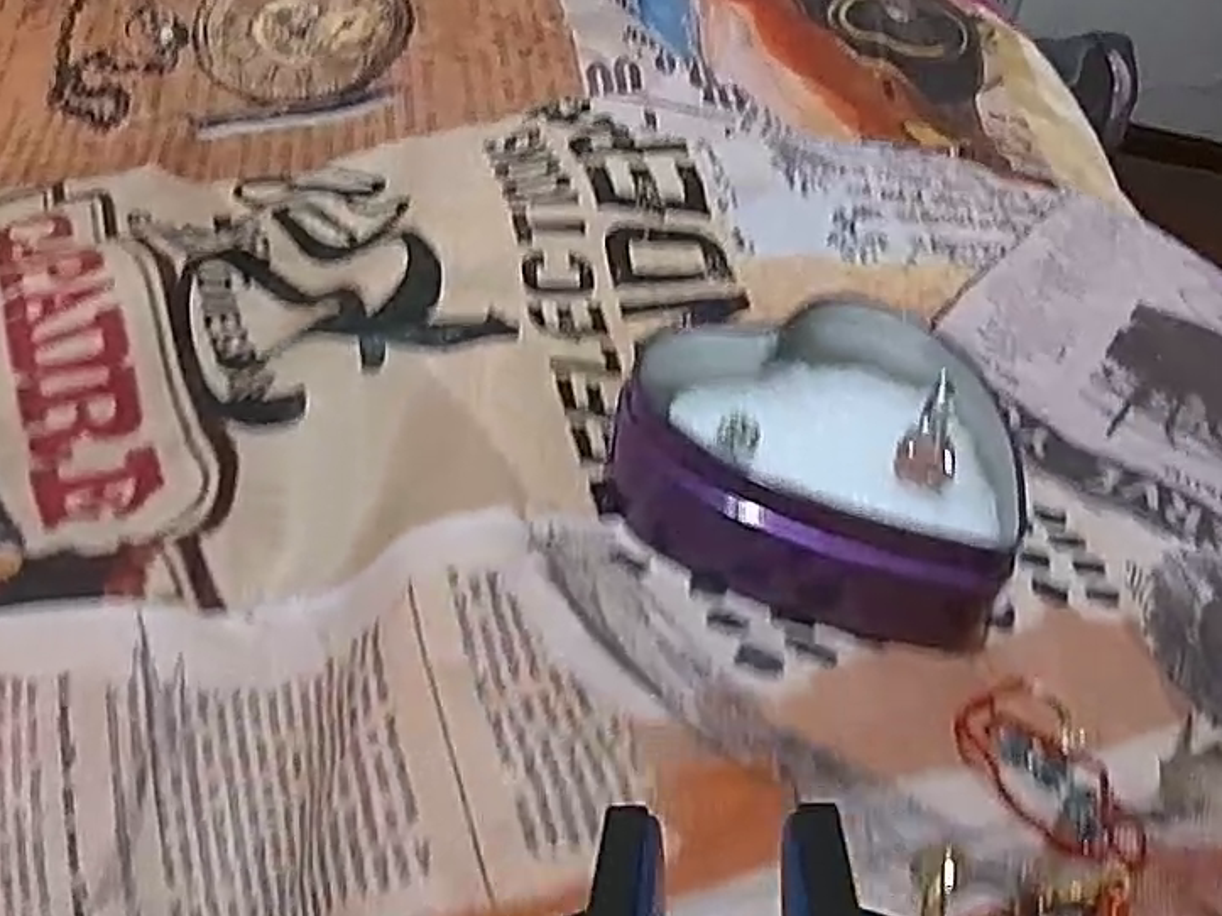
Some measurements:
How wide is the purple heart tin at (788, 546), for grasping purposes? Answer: 4 inches
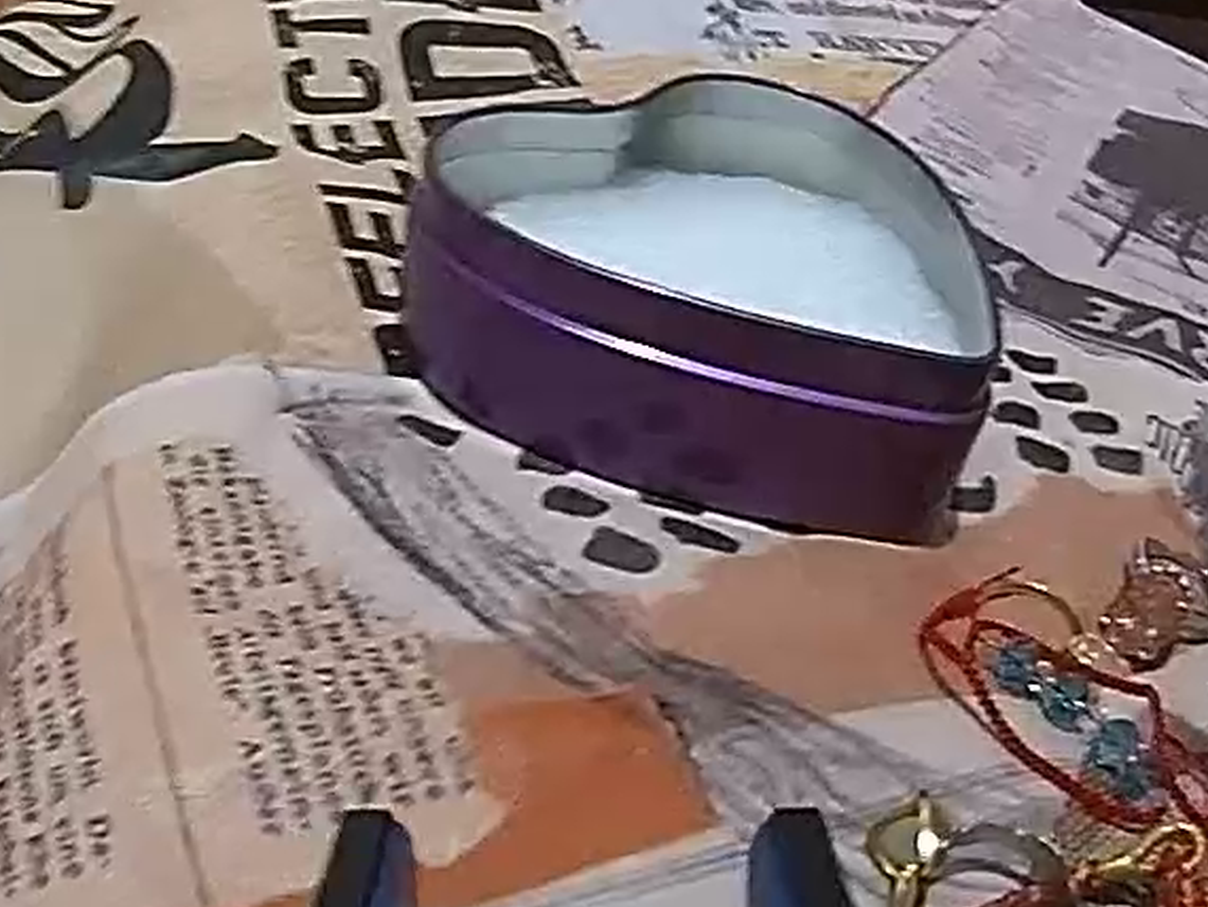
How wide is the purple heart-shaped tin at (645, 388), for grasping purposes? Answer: 4 inches
